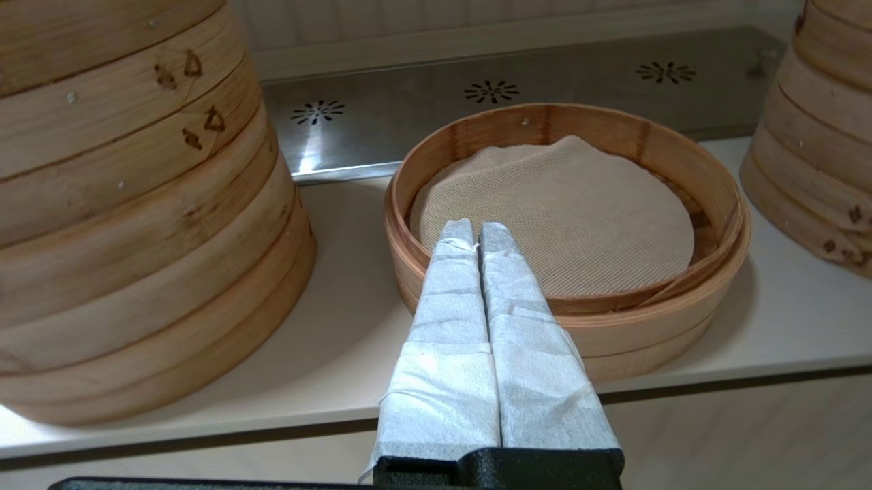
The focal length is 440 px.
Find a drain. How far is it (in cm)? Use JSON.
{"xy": [316, 111], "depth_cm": 60.8}
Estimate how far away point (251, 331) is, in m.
0.344
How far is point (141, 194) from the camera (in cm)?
24.6
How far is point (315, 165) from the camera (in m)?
0.522
